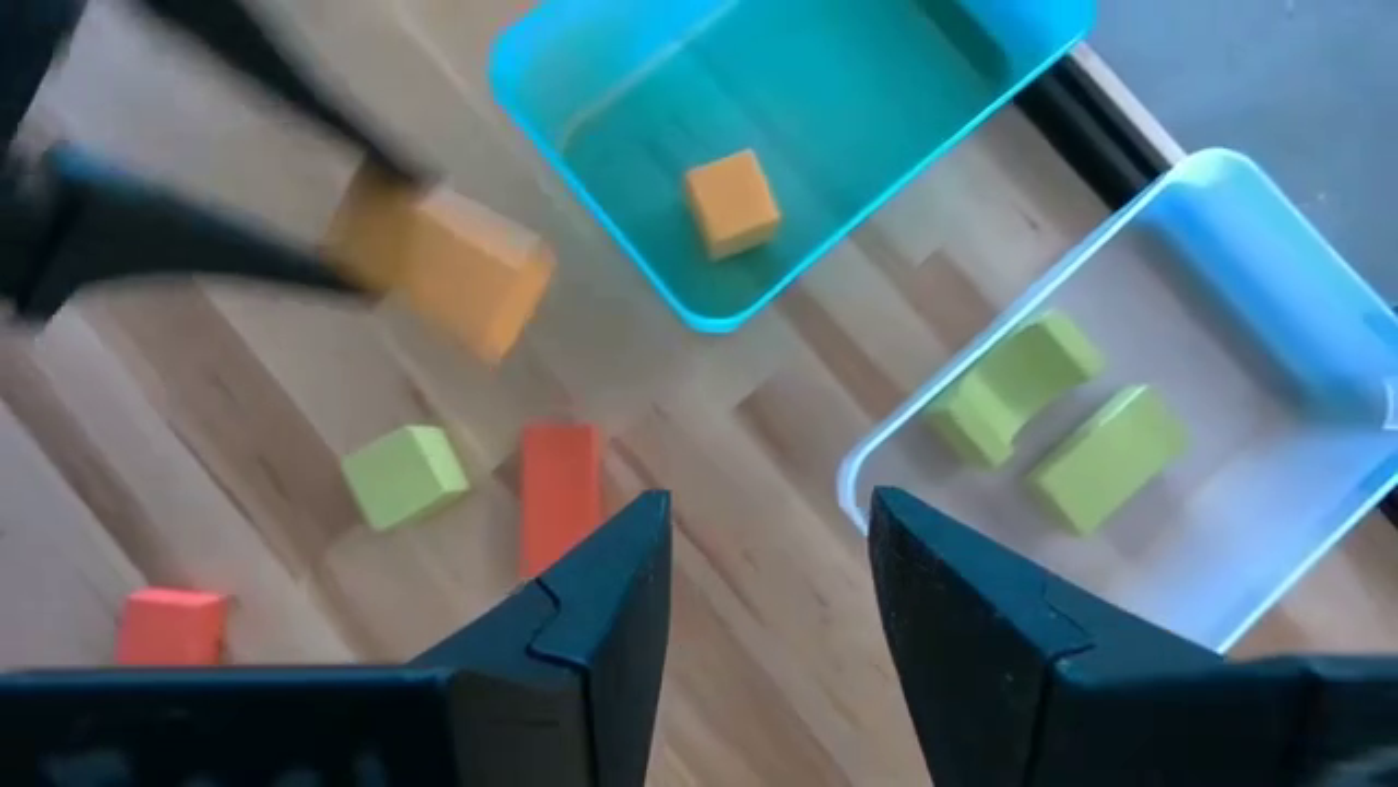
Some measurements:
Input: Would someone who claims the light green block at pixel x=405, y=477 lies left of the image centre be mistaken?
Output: no
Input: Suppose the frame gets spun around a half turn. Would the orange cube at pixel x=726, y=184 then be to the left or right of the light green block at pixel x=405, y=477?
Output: left
